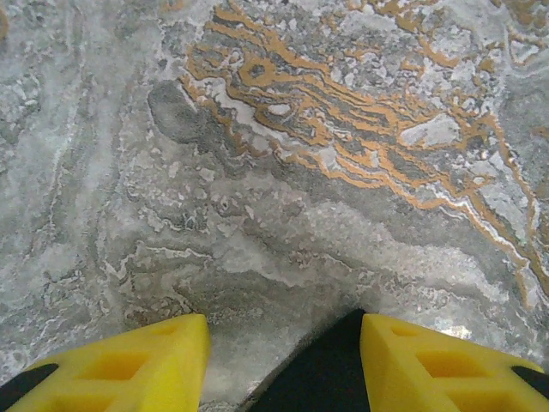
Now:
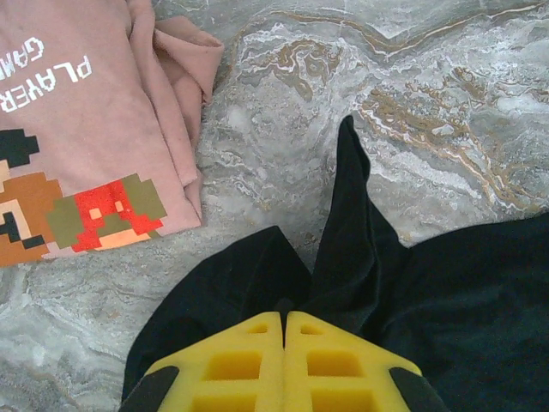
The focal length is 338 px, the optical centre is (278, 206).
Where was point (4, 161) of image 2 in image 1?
out of view
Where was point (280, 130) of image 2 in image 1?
out of view
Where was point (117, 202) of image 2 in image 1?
out of view
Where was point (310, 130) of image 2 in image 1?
[23, 156]
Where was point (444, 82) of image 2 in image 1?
out of view
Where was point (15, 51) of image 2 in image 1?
out of view
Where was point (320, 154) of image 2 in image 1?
[72, 233]
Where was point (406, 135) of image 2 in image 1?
[327, 153]
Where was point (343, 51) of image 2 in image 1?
out of view
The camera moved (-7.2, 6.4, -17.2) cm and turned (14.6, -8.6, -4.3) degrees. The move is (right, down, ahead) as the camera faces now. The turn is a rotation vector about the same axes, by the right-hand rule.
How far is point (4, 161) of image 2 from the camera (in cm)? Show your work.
Same point in image 1: out of view, so can't triangulate
Depth by eye ≈ 23.0 cm
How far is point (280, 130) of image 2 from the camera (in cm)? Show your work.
Same point in image 1: out of view, so can't triangulate
Depth by eye ≈ 26.0 cm
